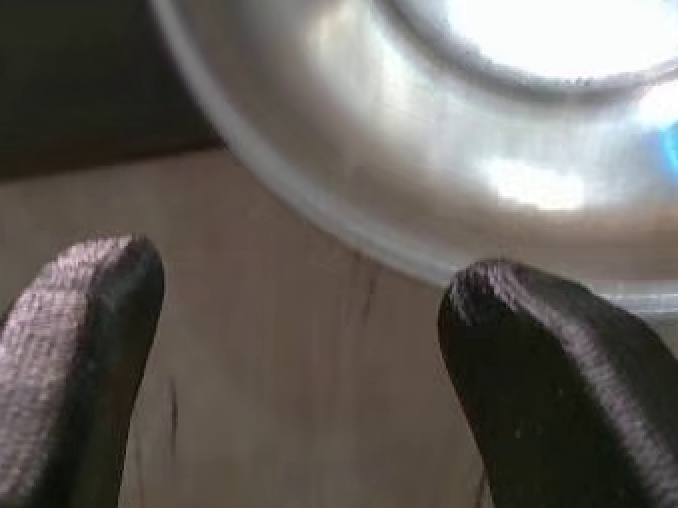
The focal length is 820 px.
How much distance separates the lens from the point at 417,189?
17.7 cm

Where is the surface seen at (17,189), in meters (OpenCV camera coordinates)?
(-0.138, -0.028, 0.337)

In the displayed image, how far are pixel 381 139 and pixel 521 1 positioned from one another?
4.3cm

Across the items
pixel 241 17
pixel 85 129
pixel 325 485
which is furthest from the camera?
pixel 325 485

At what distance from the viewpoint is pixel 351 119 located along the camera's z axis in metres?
0.179

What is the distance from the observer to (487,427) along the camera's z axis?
97 mm

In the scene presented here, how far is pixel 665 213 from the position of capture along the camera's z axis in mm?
174

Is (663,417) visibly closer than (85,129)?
Yes

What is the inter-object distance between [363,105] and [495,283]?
0.094 m

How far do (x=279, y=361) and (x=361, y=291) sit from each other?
6.0cm

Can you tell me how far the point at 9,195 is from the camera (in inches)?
13.31

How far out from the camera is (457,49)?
0.600 ft

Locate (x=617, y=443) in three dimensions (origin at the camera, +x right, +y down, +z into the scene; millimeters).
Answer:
(22, 15, 70)

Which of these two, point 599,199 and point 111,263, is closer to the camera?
point 111,263

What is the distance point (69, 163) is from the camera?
33.3 cm

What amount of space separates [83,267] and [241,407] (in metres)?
0.395

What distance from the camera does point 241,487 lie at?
510 mm

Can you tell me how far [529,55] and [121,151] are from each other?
204 mm

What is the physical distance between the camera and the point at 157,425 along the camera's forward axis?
453 mm

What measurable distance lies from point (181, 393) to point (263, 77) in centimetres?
30.3

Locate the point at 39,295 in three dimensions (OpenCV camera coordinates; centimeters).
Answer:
(-2.9, 0.4, 7.7)

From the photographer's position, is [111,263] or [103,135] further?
[103,135]

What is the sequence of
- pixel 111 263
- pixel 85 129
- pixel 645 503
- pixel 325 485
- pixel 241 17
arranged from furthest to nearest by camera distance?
1. pixel 325 485
2. pixel 85 129
3. pixel 241 17
4. pixel 111 263
5. pixel 645 503
